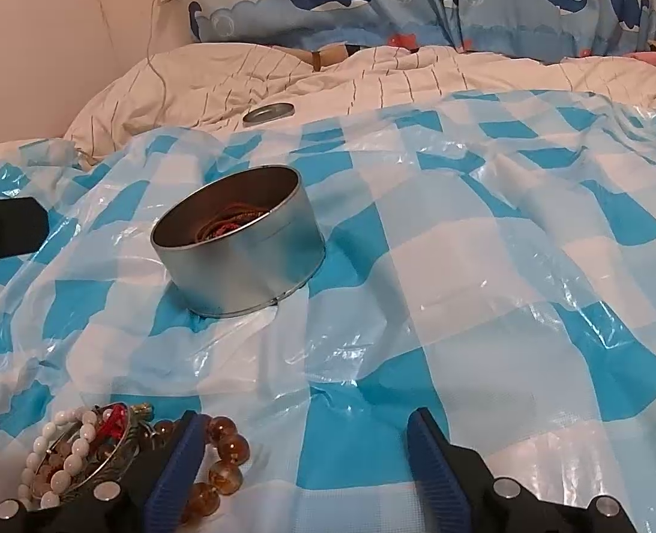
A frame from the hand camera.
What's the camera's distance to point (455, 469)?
0.078 m or so.
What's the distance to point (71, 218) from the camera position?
0.324 m.
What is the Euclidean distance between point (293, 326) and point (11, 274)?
0.379 m or so.
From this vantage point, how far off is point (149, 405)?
Roughly 0.153 m from the viewpoint.
